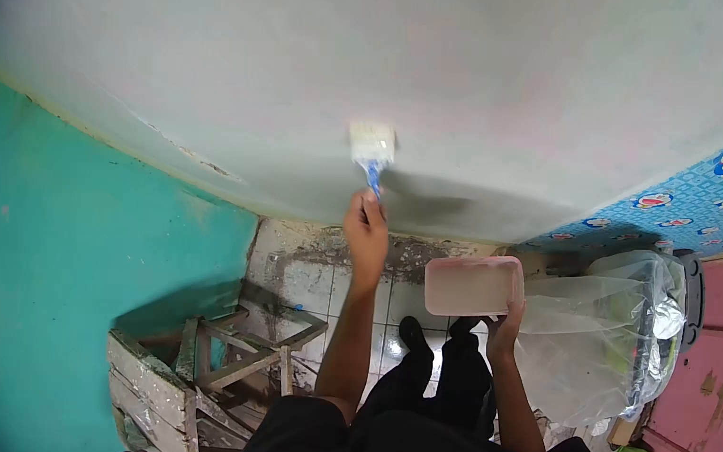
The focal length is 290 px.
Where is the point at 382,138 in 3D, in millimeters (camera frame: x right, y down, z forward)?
(30, -127, 408)

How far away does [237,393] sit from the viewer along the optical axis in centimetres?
157.6

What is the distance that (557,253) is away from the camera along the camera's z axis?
1.159 metres

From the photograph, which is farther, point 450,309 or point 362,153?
point 450,309

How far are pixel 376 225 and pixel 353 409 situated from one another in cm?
32.1

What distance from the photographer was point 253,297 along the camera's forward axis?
5.182 ft

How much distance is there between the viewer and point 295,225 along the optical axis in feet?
5.198

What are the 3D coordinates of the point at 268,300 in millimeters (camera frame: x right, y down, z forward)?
(-524, 421, 1547)

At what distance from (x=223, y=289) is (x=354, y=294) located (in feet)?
4.131

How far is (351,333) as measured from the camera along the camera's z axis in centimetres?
43.4

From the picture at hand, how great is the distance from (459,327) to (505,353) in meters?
0.902

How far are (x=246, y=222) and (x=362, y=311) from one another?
1.247m

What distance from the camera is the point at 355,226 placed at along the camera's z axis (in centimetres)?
42.4

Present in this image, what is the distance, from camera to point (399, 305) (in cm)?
141.0

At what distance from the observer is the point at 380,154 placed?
0.415m

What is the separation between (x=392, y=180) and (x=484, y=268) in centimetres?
28.4

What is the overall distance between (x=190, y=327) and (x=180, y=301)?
0.491 feet

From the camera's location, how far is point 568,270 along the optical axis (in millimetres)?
1124

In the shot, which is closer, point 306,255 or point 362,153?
point 362,153

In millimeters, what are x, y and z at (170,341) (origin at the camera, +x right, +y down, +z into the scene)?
(-815, 499, 977)
